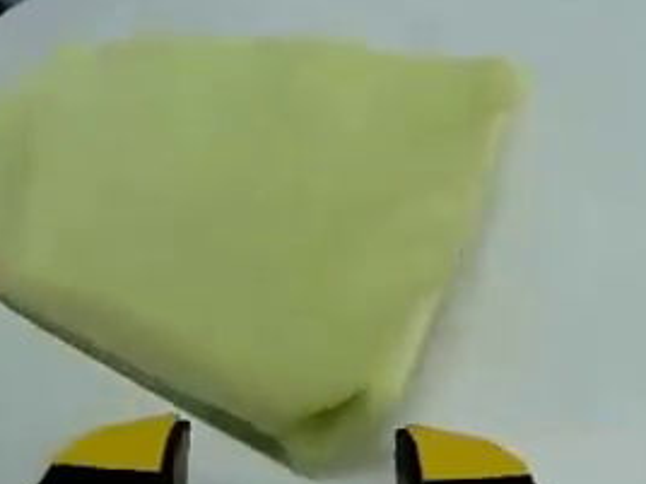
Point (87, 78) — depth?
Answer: Roughly 31.8 centimetres.
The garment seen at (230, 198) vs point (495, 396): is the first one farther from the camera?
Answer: Yes.
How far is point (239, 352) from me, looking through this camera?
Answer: 15.4 centimetres or so.
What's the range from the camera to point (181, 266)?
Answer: It's about 18.2 centimetres away.
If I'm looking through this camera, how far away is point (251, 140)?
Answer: I'd estimate 22.5 centimetres.
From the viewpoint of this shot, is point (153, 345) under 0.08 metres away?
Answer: No.
